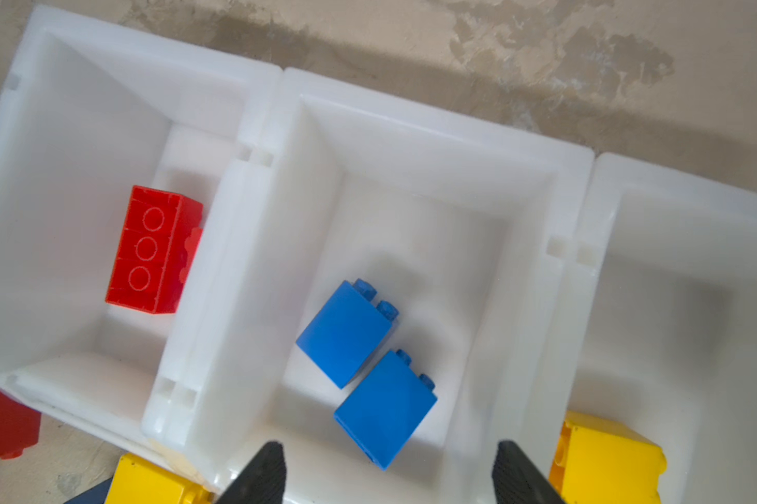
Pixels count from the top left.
### gripper needs to close in on the long red oblong brick at (162, 215) — up or down in the frame?
Up.

### Can you tell me whether the bigger yellow square brick at (155, 503) or the blue block at (390, 402) is closer to the gripper's fingertips?
The blue block.

### Which way must the long red oblong brick at (162, 215) move to reach the blue block at (390, 402), left or right?
Right.

